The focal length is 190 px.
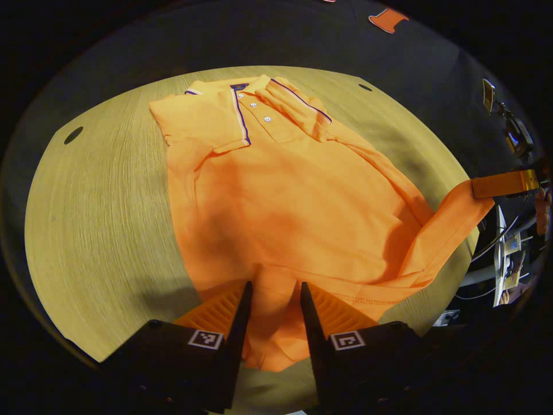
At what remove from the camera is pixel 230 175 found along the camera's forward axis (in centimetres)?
18.0

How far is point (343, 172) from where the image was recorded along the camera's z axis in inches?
8.37

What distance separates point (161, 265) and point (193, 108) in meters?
0.243

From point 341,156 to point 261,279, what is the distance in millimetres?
196

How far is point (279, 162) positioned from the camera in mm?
200

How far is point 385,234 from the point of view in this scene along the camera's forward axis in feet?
0.606

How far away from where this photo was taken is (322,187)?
196mm

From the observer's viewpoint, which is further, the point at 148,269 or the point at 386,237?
the point at 386,237

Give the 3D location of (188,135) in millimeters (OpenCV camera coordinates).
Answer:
(-106, -99, 189)

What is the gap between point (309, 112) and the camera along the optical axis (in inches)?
9.25

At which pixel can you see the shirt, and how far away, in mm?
[287, 202], 179 mm

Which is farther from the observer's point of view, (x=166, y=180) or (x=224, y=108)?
(x=224, y=108)

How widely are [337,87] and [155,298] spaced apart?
0.592 m

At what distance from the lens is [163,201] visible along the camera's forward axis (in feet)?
0.509

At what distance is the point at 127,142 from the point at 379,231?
35.3 centimetres

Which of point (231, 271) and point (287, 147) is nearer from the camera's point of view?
point (231, 271)

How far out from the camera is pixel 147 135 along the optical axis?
189 millimetres

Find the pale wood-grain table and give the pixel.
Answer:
(97, 230)

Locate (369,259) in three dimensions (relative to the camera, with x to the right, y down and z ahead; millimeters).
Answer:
(96, 61, 166)
